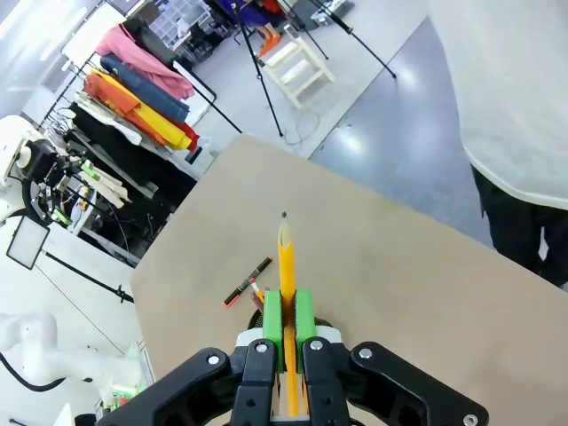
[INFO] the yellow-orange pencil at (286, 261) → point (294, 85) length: 3.19 meters
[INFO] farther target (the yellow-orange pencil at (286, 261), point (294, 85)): point (294, 85)
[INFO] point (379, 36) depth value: 2.60 meters
